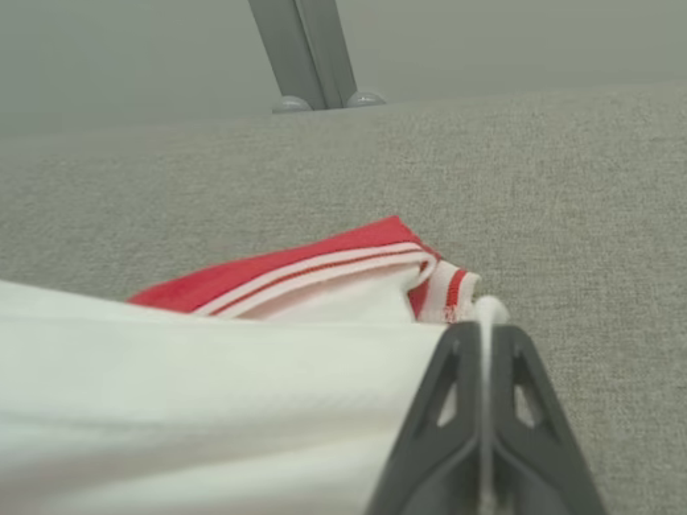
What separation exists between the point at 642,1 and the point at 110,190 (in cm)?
44.8

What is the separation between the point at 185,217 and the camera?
27.7 cm

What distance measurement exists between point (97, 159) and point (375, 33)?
32.4cm

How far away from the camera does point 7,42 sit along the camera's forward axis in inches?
26.36

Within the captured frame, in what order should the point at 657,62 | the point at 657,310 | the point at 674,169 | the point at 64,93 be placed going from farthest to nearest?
1. the point at 64,93
2. the point at 657,62
3. the point at 674,169
4. the point at 657,310

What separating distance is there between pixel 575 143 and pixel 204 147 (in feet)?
0.578

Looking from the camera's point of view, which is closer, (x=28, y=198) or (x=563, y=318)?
(x=563, y=318)

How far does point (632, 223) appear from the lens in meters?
0.207

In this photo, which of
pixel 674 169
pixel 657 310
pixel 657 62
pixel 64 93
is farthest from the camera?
pixel 64 93

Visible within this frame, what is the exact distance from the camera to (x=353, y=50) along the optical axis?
24.01 inches

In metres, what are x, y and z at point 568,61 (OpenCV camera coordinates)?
(0.200, -0.176, 0.566)

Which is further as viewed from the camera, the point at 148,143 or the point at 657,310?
the point at 148,143

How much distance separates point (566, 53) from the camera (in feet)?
1.849

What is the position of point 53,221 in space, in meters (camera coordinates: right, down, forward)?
(-0.120, -0.015, 0.301)

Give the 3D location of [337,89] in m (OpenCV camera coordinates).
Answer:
(-0.003, -0.159, 0.636)

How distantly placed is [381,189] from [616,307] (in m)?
0.110

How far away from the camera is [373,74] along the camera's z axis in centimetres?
61.9

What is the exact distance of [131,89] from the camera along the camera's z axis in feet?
2.222

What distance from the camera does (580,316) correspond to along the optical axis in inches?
7.12

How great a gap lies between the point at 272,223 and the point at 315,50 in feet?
1.315

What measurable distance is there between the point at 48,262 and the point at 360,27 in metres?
0.400

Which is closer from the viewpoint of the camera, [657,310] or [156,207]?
[657,310]

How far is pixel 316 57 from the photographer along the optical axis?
2.038 ft
